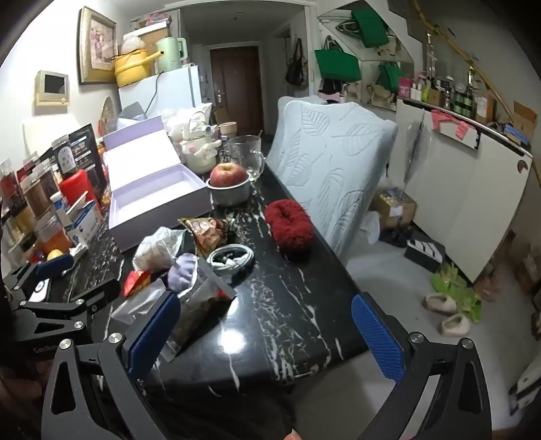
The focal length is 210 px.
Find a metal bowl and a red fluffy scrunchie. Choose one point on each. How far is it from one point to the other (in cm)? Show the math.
Metal bowl: at (228, 196), depth ≈ 40.7 cm
Red fluffy scrunchie: at (291, 229), depth ≈ 30.1 cm
Difference across the image ≈ 13.1 cm
Depth difference = 40.7 − 30.1 = 10.6 cm
Straight-line distance = √(difference across the image² + depth difference²) = √(13.1² + 10.6²) = 16.9 cm
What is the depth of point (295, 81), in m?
1.862
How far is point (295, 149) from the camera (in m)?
0.618
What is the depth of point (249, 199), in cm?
46.5
